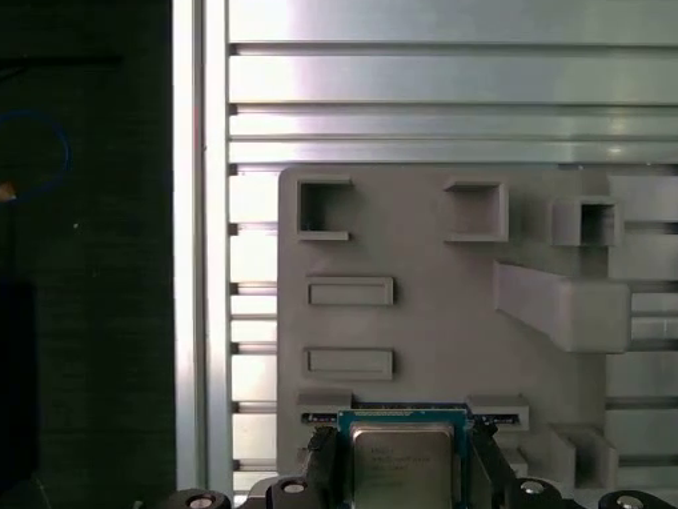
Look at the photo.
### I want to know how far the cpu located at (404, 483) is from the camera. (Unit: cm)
15.0 cm

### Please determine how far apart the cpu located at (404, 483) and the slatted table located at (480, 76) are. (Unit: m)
0.279 m

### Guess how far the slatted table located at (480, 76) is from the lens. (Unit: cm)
34.5 cm

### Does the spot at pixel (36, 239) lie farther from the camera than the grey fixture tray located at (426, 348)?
yes

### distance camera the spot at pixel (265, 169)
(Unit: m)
0.358 m

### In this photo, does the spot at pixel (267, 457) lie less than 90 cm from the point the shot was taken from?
yes

